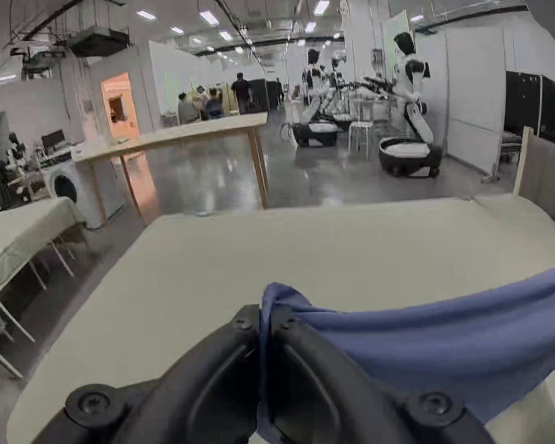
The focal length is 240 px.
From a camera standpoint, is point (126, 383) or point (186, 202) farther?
point (186, 202)

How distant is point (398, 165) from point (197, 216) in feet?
6.86

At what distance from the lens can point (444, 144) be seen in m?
2.77

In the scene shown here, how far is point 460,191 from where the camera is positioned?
2.01 meters

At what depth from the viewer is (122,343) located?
50.8 centimetres

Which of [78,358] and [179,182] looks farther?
[179,182]

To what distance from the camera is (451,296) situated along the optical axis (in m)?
0.54

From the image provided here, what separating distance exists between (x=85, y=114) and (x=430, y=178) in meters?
8.09

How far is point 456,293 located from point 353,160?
280.4 cm

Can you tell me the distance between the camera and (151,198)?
8.531 ft

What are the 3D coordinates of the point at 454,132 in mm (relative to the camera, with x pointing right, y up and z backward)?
(2428, 1145, -2517)

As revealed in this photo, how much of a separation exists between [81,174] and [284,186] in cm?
208.6

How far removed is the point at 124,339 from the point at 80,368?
167 mm

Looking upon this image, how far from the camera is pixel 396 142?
2.42 metres

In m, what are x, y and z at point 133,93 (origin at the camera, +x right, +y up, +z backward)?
(-4.004, 3.543, -5.168)

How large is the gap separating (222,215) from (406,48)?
7.971 feet

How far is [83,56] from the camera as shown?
3.76 metres

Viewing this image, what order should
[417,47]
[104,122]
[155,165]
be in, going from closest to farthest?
[417,47], [155,165], [104,122]

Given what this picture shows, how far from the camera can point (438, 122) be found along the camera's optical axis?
2794 millimetres

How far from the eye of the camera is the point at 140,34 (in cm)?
461.9

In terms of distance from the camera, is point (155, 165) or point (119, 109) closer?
point (155, 165)

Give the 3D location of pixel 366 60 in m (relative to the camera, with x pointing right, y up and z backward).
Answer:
(2.106, 3.615, -4.355)

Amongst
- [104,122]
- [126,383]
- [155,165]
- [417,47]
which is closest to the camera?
[126,383]
